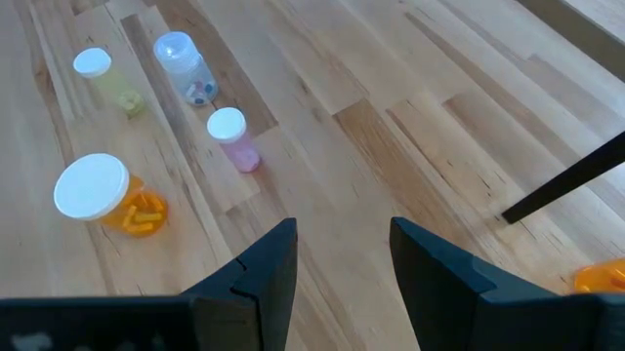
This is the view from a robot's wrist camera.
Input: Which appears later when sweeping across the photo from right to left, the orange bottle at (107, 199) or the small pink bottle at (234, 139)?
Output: The orange bottle.
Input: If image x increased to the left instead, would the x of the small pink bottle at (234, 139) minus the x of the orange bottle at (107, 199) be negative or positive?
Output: Negative.
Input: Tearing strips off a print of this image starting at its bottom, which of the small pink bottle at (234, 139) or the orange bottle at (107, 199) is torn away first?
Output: The orange bottle.
